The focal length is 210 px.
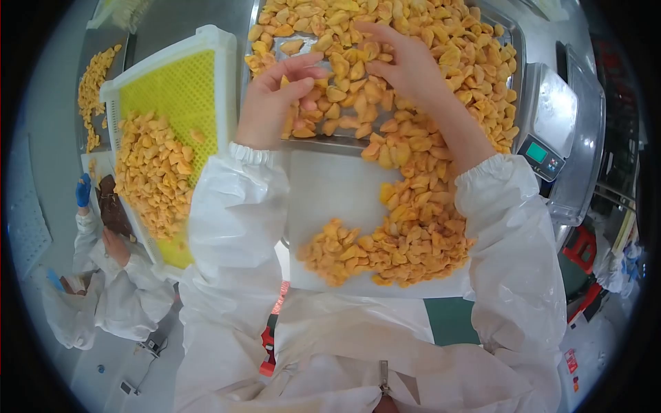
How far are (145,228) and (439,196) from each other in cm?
68.5

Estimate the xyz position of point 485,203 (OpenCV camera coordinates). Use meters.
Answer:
(0.162, 0.005, 0.180)

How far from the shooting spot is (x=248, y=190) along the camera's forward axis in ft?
0.611

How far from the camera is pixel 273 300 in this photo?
24.6 cm

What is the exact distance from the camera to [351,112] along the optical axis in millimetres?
305

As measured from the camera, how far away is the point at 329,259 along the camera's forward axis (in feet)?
1.144

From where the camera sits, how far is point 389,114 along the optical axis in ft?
0.956

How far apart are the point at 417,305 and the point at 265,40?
1.980 feet

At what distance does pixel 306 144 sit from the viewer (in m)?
0.313

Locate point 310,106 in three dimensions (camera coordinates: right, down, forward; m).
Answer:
(-0.022, -0.099, 0.211)

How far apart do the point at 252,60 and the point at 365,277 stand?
444 mm

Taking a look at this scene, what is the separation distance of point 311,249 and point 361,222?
0.314 ft

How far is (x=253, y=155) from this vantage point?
182 mm

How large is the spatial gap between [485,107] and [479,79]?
45mm

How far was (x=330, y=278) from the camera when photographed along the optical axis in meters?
0.391

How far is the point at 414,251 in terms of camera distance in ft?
1.024

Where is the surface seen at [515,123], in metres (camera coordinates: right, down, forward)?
(0.328, -0.135, 0.250)
